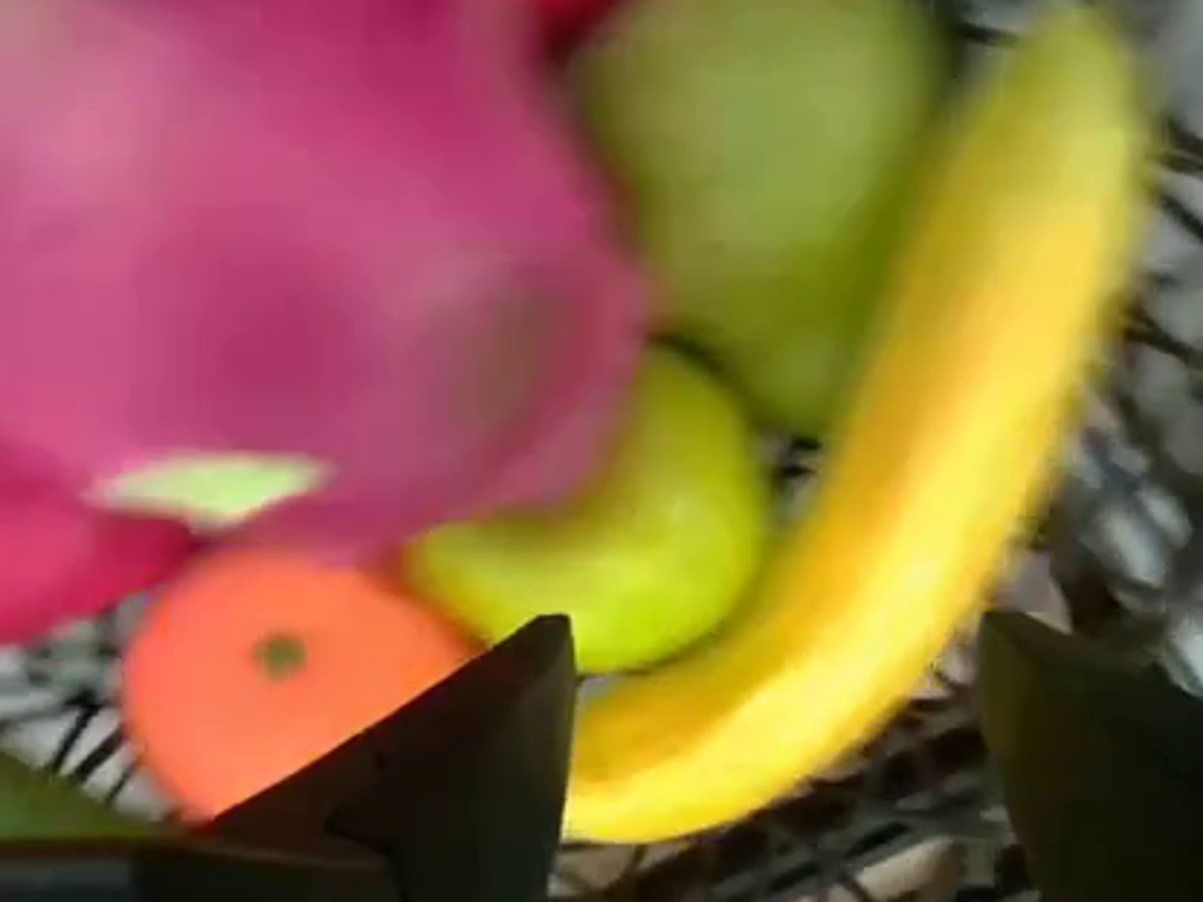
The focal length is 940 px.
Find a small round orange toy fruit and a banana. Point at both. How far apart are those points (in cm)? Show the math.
Small round orange toy fruit: at (288, 648), depth ≈ 18.7 cm
Banana: at (708, 732), depth ≈ 17.6 cm
Gap in the image plane ≈ 8.5 cm
Depth gap = 18.7 − 17.6 = 1.1 cm
Total distance = √(gap in the image plane² + depth gap²) = √(8.5² + 1.1²) = 8.6 cm
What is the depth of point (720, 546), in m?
0.184
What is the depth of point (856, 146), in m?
0.161
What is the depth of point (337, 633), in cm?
19.0
